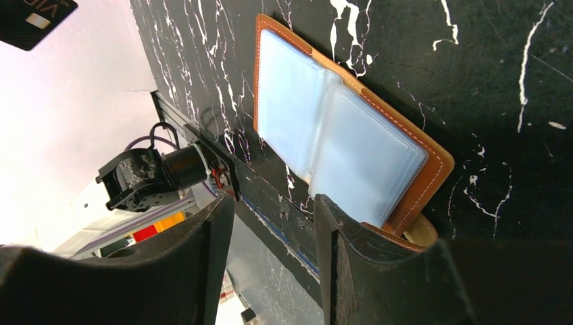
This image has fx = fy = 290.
> Teleop check — nudging the hand 20 cm forward, would it still be short of the grey credit card? True or false?
False
> I need to center on the grey credit card. Shift left or right?
left
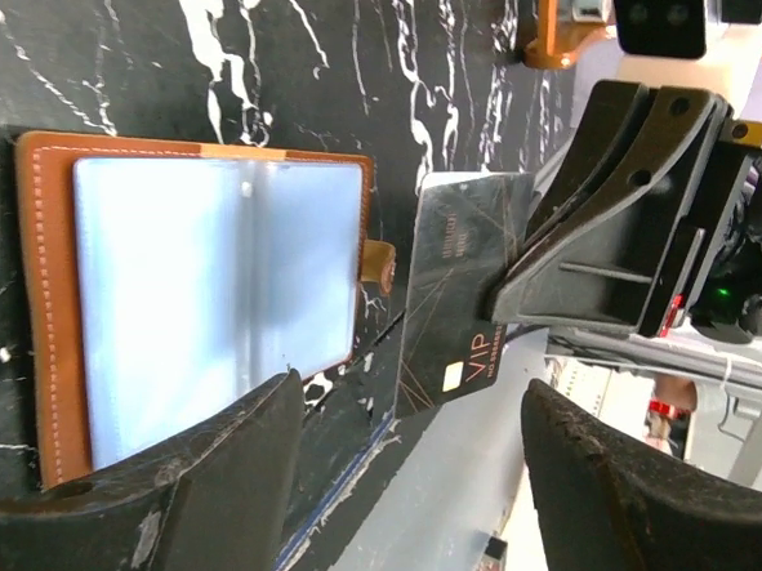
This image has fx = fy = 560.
> Teleop check — nudging the hand 4.3 cm forward, would it still be short of the black card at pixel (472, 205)? True or false?
True
> I need to center on the card holder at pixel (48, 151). Shift left or right?
left
